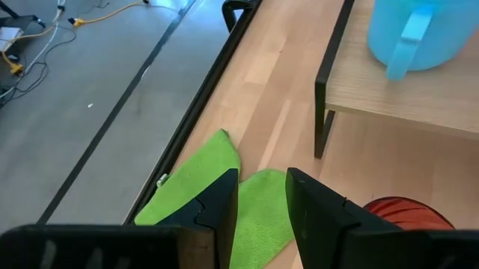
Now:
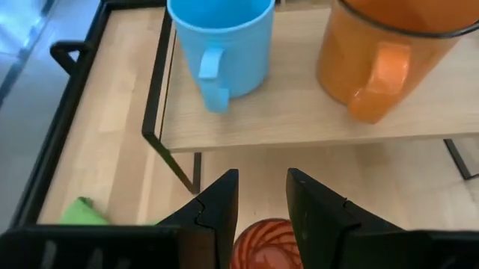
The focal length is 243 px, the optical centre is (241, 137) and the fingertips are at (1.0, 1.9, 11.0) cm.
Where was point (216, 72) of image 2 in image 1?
[421, 35]
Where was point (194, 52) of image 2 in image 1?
[389, 15]
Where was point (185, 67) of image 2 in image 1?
[361, 32]
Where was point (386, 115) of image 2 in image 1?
out of view
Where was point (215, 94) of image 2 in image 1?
[406, 59]
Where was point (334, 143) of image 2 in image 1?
out of view
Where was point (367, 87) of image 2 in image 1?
out of view
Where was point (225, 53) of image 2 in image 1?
[432, 20]
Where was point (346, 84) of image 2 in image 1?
out of view
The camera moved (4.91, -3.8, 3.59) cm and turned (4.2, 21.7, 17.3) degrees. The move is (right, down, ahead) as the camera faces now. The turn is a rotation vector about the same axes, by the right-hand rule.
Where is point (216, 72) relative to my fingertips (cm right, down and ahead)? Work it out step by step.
Match in image 1: (421, 35)
Lens distortion: small
With the camera's turn undone = (421, 35) rotated by (-4.2, -21.7, -17.3) degrees = (276, 41)
Shift in x = 276 - 216 = 60 px
Pixels from centre = 276 - 241 = 35 px
Depth = (focal length * move right - pixels from centre * move ahead) / shift = (243 * 4.91 - 35 * 3.59) / 60 = (1193.13 - 125.65) / 60 = 1067.48 / 60 = 17.8 cm
Right of the camera = (x - centre x) * depth / focal length = (216 - 241) * 17.8 / 243 = -1.8 cm
Down from the camera = (y - centre y) * depth / focal length = (72 - 137) * 17.8 / 243 = -4.8 cm
Offset = (right, down, depth) - fingertips = (-1.8, -4.8, 17.8) - (1.0, 1.9, 11.0) = (-2.8, -6.7, 6.8) cm
Between the fingers? no
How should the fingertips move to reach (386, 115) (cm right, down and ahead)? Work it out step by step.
Match in image 1: out of view, so can't triangulate
Estimated depth ~ 24.3 cm
Right of the camera = (x - centre x) * depth / focal length = (386 - 241) * 24.3 / 243 = 14.5 cm
Down from the camera = (y - centre y) * depth / focal length = (115 - 137) * 24.3 / 243 = -2.2 cm
Offset = (right, down, depth) - fingertips = (14.5, -2.2, 24.3) - (1.0, 1.9, 11.0) = (13.5, -4.1, 13.3) cm
Between the fingers? no
